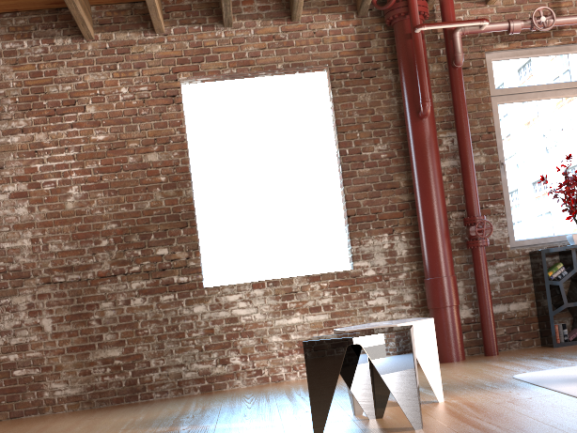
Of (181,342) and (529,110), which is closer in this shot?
(181,342)

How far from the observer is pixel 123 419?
19.3ft

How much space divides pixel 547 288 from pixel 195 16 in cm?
382

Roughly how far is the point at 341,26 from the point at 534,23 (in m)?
1.65

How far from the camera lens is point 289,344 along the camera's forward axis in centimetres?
705

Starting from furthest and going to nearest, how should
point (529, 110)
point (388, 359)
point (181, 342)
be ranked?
1. point (529, 110)
2. point (181, 342)
3. point (388, 359)

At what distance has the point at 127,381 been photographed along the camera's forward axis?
696cm

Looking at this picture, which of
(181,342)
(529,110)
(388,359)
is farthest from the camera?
(529,110)

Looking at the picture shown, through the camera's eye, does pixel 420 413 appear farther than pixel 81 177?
No

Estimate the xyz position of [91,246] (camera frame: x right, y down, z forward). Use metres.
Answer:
(-1.64, 0.26, 7.07)

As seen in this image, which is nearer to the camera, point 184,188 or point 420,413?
point 420,413

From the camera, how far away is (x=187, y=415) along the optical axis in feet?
18.4

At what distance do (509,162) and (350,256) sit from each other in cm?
168

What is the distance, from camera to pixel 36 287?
7005mm

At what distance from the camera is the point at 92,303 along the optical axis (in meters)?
7.01

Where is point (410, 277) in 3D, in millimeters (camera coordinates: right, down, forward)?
(1066, 534, 7167)

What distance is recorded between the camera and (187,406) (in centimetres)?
617

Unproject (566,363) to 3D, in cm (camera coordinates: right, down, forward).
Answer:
(196, 104, 567)

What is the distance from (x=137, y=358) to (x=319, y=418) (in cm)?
332

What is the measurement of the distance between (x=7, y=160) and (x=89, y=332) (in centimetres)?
160

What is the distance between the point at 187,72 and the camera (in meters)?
7.26

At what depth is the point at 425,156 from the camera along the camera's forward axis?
22.8 feet

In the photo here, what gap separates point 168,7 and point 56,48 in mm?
998
